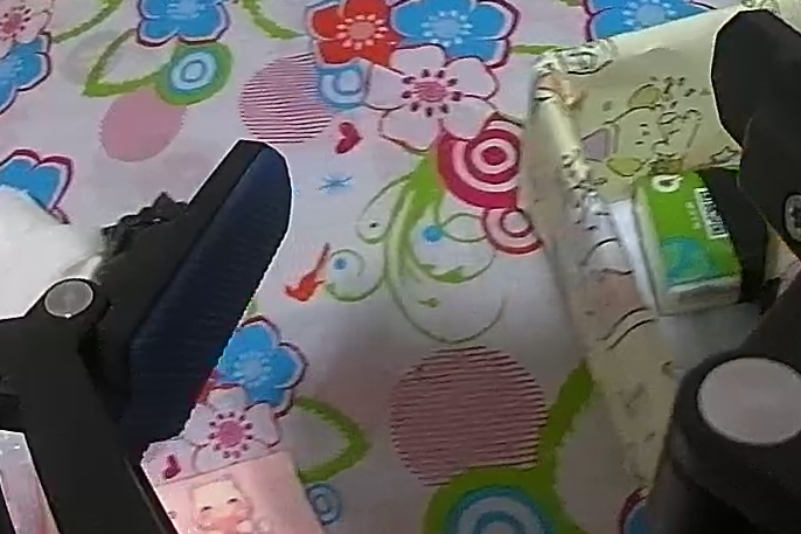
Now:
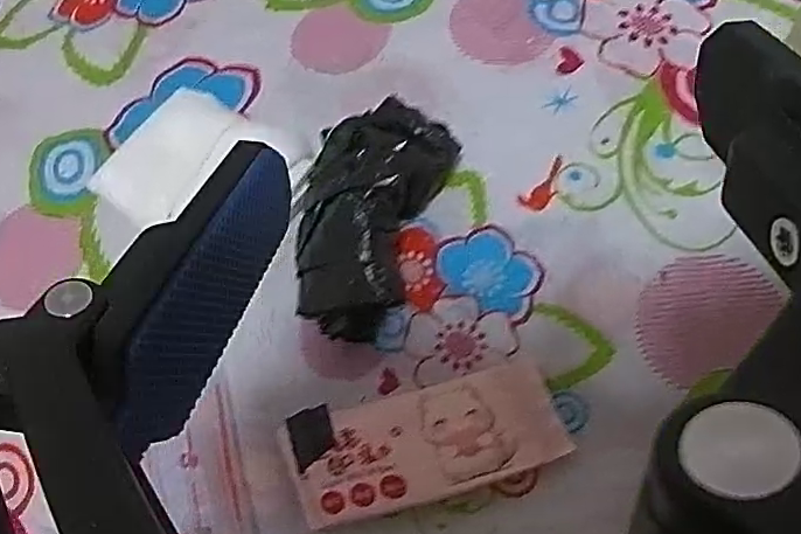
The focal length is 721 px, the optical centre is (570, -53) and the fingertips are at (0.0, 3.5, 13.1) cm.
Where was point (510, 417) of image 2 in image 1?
[268, 507]
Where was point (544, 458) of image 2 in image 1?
out of view
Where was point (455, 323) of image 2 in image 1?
[227, 412]
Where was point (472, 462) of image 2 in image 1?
out of view
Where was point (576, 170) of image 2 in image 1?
[342, 257]
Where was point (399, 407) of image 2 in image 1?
[175, 492]
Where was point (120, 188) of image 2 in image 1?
out of view
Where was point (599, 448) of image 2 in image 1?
out of view
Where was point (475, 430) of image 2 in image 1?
[236, 517]
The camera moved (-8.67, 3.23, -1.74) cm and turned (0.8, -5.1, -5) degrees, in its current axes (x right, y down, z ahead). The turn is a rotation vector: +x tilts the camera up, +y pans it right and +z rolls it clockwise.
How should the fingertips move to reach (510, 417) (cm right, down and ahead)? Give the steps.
In image 1: (268, 507)
Lens distortion: too large to triangulate
Depth ≈ 20.1 cm
Right of the camera ≈ -2.0 cm
Down from the camera ≈ 15.5 cm
Offset = (right, down, depth) - fingertips = (-2.0, 15.5, 20.1) - (0.0, 3.5, 13.1) = (-2.0, 12.0, 7.0) cm
If I closed now, would that point be between the fingertips? no
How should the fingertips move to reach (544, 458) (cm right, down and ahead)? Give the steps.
In image 1: out of view, so can't triangulate
Depth ≈ 19.0 cm
Right of the camera ≈ -0.8 cm
Down from the camera ≈ 16.5 cm
Offset = (right, down, depth) - fingertips = (-0.8, 16.5, 19.0) - (0.0, 3.5, 13.1) = (-0.8, 13.0, 5.9) cm
If I closed now, would that point be between the fingertips? no
